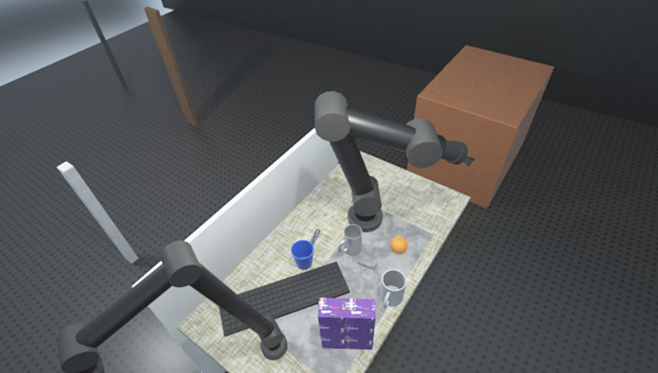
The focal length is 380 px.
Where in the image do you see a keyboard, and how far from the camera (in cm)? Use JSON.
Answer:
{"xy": [290, 294], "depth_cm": 131.2}

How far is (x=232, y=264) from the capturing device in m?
1.584

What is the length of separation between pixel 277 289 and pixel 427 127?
73.5 centimetres

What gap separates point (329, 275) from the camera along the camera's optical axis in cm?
136.1

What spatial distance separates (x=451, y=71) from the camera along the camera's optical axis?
2514mm

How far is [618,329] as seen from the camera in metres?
1.972

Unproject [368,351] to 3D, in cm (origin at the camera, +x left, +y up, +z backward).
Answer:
(-12.1, -50.9, -118.6)

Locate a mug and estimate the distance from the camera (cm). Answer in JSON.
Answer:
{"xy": [351, 244], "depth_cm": 137.8}

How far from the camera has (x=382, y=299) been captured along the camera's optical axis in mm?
1287

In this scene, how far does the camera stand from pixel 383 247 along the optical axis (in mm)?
1451

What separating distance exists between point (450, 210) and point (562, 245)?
4.064 ft

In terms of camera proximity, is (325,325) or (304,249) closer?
(325,325)

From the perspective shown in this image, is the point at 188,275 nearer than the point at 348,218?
Yes

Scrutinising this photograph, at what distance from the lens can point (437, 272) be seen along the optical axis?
2.245m

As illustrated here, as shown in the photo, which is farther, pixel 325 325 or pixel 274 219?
pixel 274 219

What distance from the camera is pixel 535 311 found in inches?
80.96

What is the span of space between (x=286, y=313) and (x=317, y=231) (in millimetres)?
340

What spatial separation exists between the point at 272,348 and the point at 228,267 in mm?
505

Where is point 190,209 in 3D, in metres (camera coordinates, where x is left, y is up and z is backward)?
(0.962, -0.159, -2.669)

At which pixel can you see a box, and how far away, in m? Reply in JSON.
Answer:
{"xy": [347, 323], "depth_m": 1.064}
